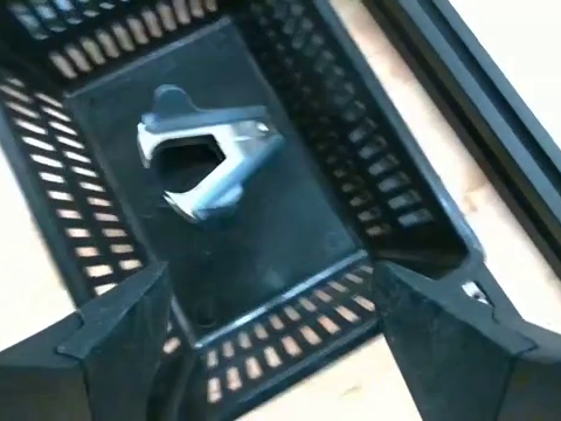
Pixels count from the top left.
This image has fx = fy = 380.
### How far past the fingertips, in the pointing direction, is the black slotted basket at pixel column 352, row 176, in inches? Return JSON.
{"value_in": 2.1}

### Can you confirm the jaws are lined up with the black slotted basket at pixel column 352, row 176 to within 0.73 in? Return JSON.
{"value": false}

